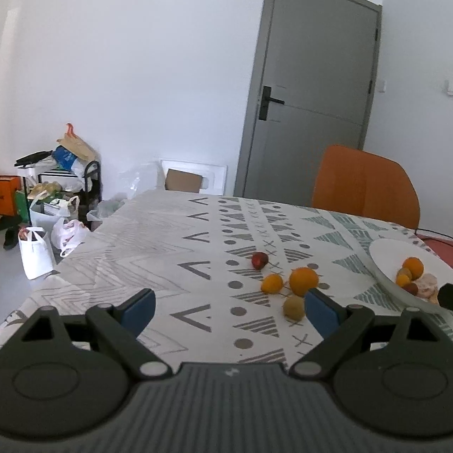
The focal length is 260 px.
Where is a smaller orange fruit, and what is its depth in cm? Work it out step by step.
Position in the image: (272, 284)
Edges: (261, 283), (283, 283)
Size in the image = 283 - 261 = 22 px
Real size ≈ 2.7 cm
Distance from the camera = focal length · real size / size in the image = 260 · 2.7 / 22 = 31.9 cm
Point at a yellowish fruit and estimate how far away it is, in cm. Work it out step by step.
Position in the image: (303, 280)
Edges: (290, 288), (314, 271)
Size in the image = √((314 - 290)² + (288 - 271)²) = 29 px
Real size ≈ 3.8 cm
Distance from the camera = focal length · real size / size in the image = 260 · 3.8 / 29 = 34.1 cm
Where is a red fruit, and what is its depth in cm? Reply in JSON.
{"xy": [260, 259], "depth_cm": 36.0}
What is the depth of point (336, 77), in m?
1.500
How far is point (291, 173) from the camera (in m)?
1.799
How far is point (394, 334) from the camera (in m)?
0.068
